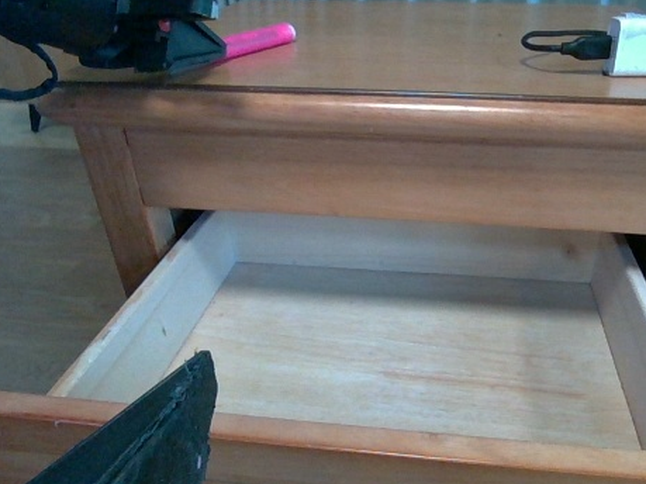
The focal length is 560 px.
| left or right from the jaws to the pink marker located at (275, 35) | left |
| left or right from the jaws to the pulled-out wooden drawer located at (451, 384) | right |
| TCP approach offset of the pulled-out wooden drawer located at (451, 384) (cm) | 22 |
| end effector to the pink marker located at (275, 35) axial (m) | 0.39 |
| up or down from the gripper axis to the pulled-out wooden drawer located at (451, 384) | down |
